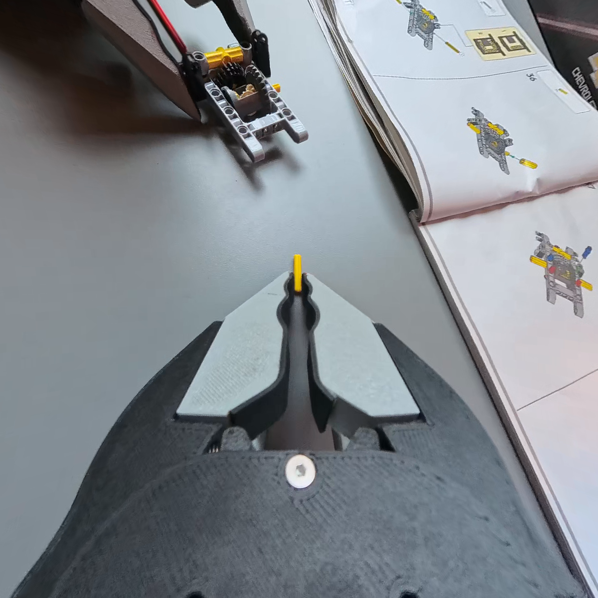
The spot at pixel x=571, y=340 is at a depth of 16.7 cm.
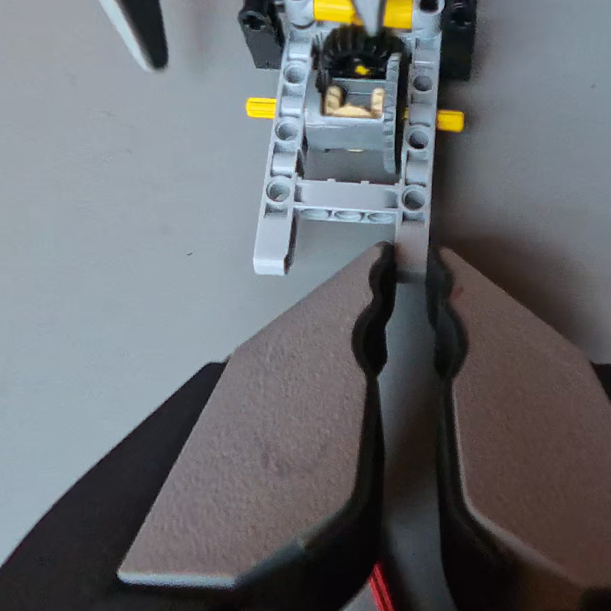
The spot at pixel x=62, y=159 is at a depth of 18.5 cm.
